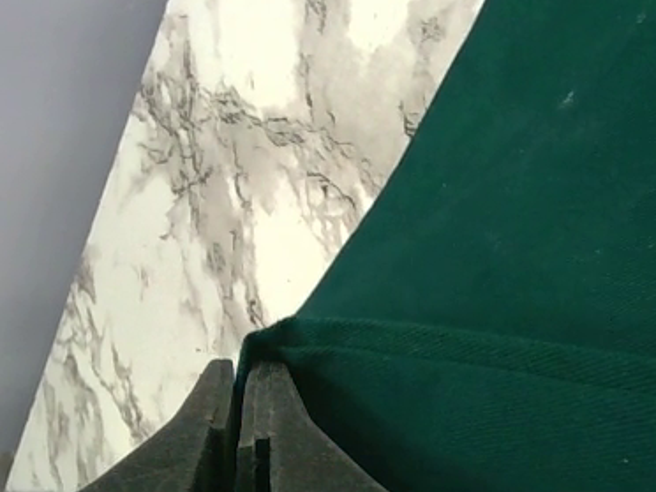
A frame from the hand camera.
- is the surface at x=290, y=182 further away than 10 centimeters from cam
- yes
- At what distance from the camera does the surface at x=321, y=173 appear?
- roughly 23.9 centimeters
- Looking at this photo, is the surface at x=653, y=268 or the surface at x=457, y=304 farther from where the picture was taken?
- the surface at x=457, y=304
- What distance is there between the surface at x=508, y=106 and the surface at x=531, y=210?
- roughly 3.2 centimeters
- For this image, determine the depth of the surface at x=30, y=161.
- roughly 40.8 centimeters
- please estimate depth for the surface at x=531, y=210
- roughly 14.6 centimeters
